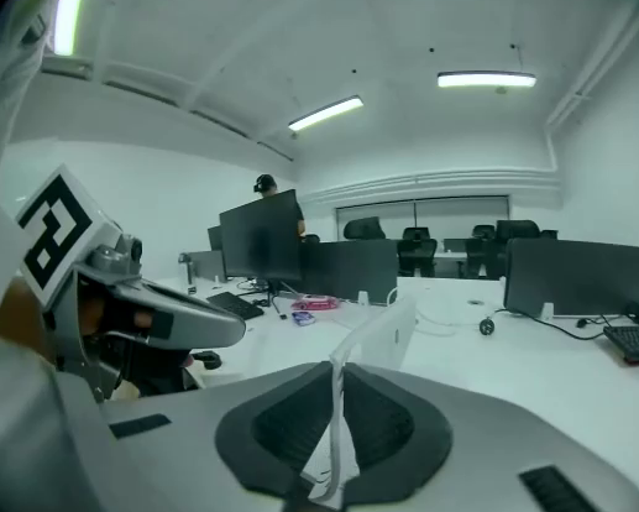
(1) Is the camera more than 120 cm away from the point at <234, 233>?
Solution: no
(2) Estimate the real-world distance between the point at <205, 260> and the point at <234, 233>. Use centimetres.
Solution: About 77.1 cm.
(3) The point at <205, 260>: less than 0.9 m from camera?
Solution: no
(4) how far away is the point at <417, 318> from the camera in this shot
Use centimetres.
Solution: I'd estimate 52.2 cm.
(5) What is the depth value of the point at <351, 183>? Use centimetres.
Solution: 334.0 cm from the camera.
